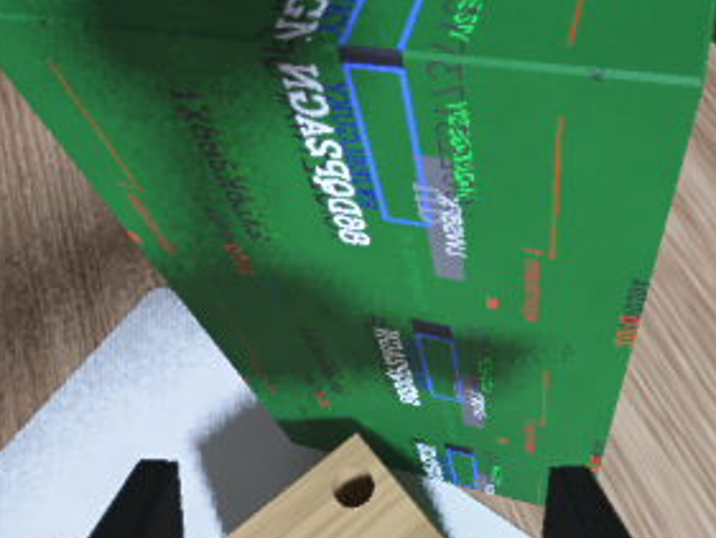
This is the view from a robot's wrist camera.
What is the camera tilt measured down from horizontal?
57°.

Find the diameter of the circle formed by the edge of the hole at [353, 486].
0.015 m.

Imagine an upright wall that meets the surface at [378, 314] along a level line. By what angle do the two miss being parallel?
0°.

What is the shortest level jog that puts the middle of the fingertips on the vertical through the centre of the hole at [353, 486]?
0.047 m.

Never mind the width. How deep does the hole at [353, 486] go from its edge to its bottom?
0.020 m.

